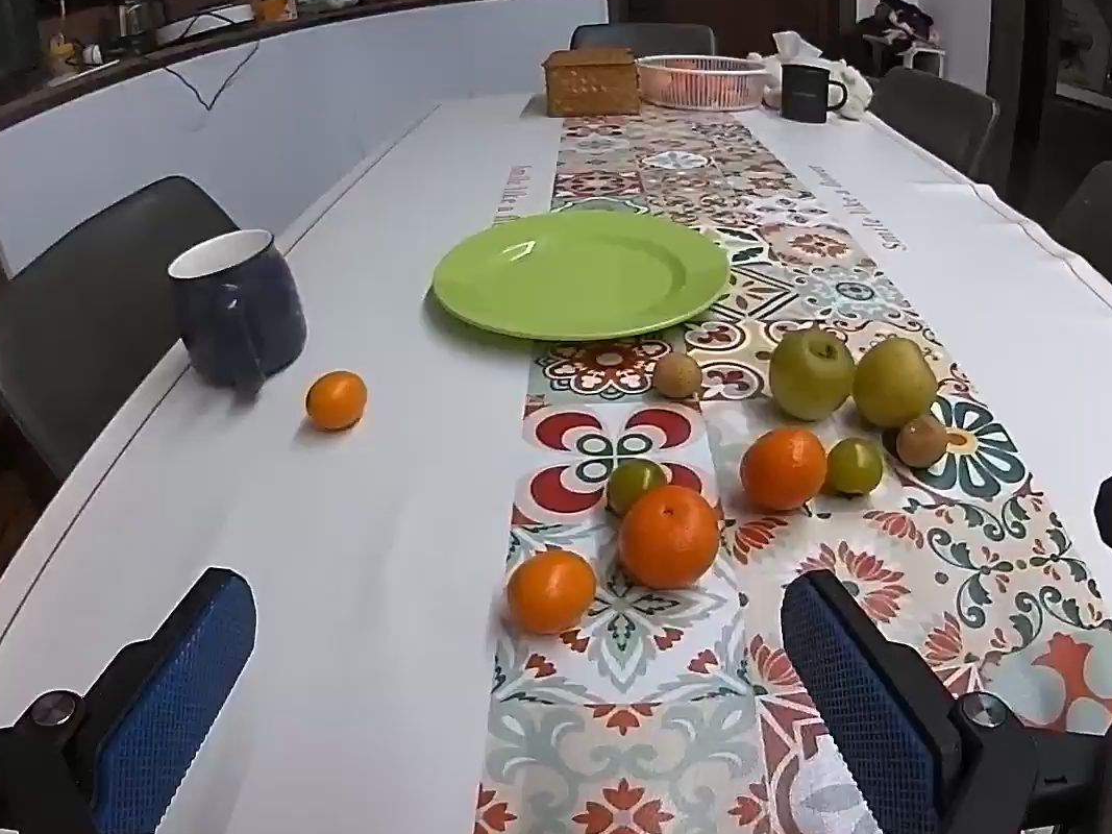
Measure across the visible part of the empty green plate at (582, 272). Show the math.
Actual size ≈ 22.0 cm
Edge pixels: (431, 286), (728, 264)
Apparent size = √((728 − 431)² + (286 − 264)²) = 298 px
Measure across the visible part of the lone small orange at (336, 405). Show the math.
Actual size ≈ 3.6 cm
Edge pixels: (336, 370), (336, 434)
Apparent size = 434 − 370 = 64 px
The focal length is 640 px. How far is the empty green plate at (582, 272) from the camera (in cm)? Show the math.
Distance from the camera = focal length × actual size ÷ apparent size = 640 × 22.0 ÷ 298 = 47.2 cm
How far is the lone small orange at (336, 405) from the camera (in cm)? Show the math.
Distance from the camera = focal length × actual size ÷ apparent size = 640 × 3.6 ÷ 64 = 36.0 cm
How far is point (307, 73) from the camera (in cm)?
162.1
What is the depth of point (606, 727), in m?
0.206
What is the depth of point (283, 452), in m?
0.350
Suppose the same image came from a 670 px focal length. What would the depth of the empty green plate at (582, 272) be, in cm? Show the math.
Distance from the camera = focal length × actual size ÷ apparent size = 670 × 22.0 ÷ 298 = 49.5 cm
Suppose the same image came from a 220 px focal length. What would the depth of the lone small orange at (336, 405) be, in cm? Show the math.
Distance from the camera = focal length × actual size ÷ apparent size = 220 × 3.6 ÷ 64 = 12.4 cm
